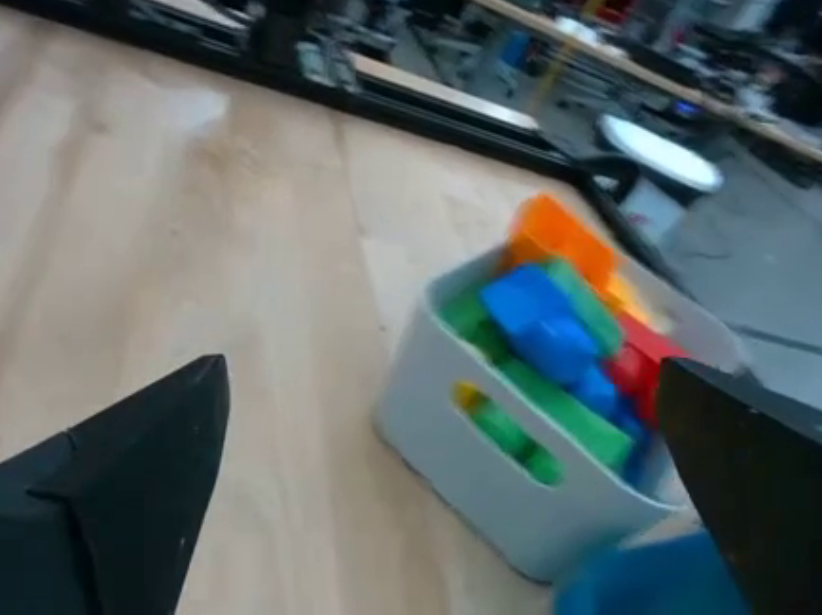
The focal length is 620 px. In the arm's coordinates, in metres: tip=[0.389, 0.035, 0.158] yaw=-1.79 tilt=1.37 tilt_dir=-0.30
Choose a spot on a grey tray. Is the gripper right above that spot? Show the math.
Grey tray: pixel (540, 464)
Spot straight below the gripper: below the image
Error right in the image ~ 0.093 m
Error up in the image ~ 0.090 m
Image right, in the arm's axes = (cos(yaw), sin(yaw)) = (cos(-1.79), sin(-1.79)) = (-0.217, -0.976)
Image up, in the arm's axes = (-sin(yaw), cos(yaw)) = (0.976, -0.217)
Move = error right * image right + error up * image up = 0.093 * (-0.217, -0.976) + 0.090 * (0.976, -0.217) = (0.068, -0.110) m
New position = tip + move = (0.389, 0.035) + (0.068, -0.110) = (0.457, -0.075) m
Distance to move = sqrt(0.068**2 + (-0.110)**2) = 0.129 m
Lined up (within 0.02 m)? 0.129 >= 0.02, so no
